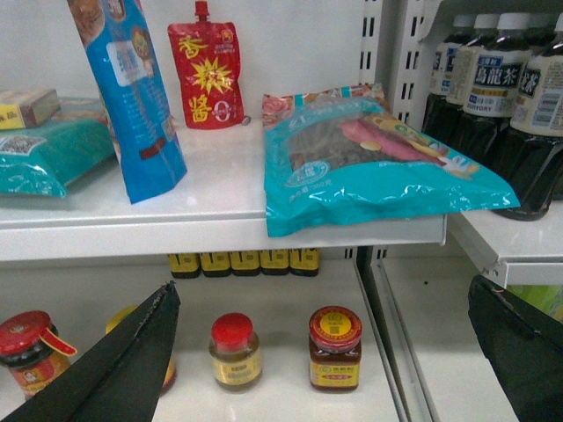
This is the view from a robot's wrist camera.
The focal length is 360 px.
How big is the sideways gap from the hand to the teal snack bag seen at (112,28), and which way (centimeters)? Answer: Left: 15.3 cm.
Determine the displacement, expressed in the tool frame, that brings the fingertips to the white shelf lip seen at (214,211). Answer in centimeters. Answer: Left: 7.5 cm / down: 8.8 cm / forward: 20.9 cm.
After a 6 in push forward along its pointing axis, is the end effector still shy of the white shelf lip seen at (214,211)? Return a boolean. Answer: True
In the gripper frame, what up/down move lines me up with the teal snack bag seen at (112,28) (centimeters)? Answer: Up: 5.9 cm.
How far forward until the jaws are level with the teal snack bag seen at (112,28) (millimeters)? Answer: 258 mm.
